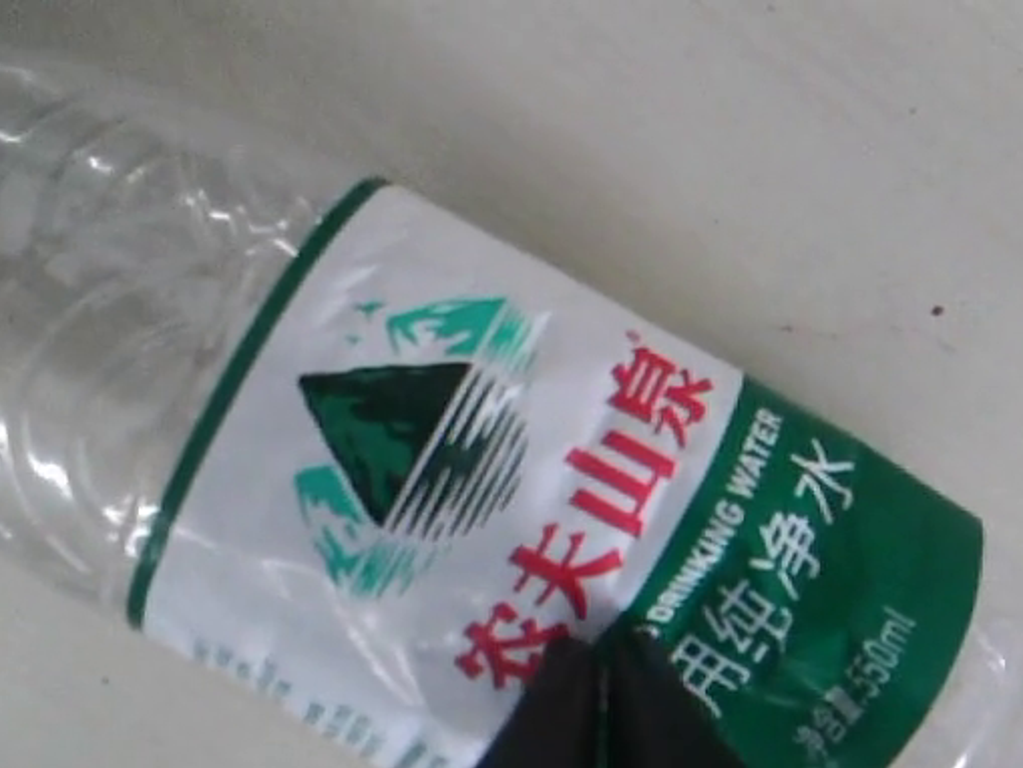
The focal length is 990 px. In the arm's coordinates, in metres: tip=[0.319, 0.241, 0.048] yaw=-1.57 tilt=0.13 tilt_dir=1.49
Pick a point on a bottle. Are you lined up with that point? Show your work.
Bottle: pixel (437, 461)
Spot straight below the gripper: (647, 531)
Error right in the image ≈ -0.022 m
Error up in the image ≈ 0.028 m
Image right, in the arm's axes = (cos(yaw), sin(yaw)) = (cos(-1.57), sin(-1.57)) = (0.001, -1.000)
Image up, in the arm's axes = (-sin(yaw), cos(yaw)) = (1.000, 0.001)
Move = error right × image right + error up × image up = -0.022 × (0.001, -1.000) + 0.028 × (1.000, 0.001) = (0.028, 0.022) m
New position = tip + move = (0.319, 0.241) + (0.028, 0.022) = (0.347, 0.263) m
Distance to move = √(0.028² + 0.022²) = 0.036 m
Lined up (within 0.02 m)? 0.036 ≥ 0.02, so no
